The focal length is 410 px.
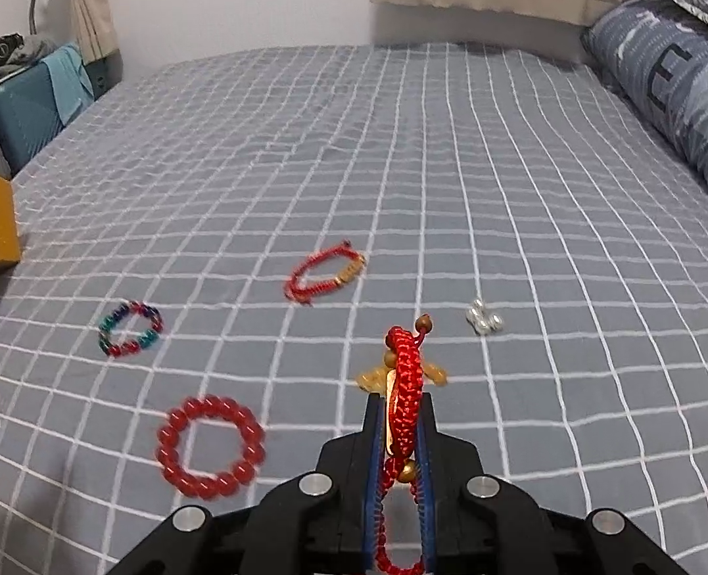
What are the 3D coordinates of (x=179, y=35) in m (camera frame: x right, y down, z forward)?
(-0.553, -0.764, 0.981)

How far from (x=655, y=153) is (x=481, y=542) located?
0.835 m

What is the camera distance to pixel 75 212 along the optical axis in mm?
521

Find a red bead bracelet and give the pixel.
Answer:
[210,447]

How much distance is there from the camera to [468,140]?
60.5cm

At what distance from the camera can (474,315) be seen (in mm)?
298

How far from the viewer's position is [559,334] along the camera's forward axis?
0.931ft

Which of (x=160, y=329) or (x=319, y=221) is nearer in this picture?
(x=160, y=329)

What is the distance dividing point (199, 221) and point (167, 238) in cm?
4.4

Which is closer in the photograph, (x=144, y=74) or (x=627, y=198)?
(x=627, y=198)

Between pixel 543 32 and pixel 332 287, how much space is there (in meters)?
1.031

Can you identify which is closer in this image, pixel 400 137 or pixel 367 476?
pixel 367 476

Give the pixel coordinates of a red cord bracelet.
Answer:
[406, 399]

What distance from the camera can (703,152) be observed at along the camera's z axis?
0.481 meters

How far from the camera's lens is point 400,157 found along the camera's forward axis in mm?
554

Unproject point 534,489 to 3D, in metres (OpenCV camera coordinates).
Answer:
(0.102, 0.117, 0.196)

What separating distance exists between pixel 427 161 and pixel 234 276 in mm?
321

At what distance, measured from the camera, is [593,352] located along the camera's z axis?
0.875 ft

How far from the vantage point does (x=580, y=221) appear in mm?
414
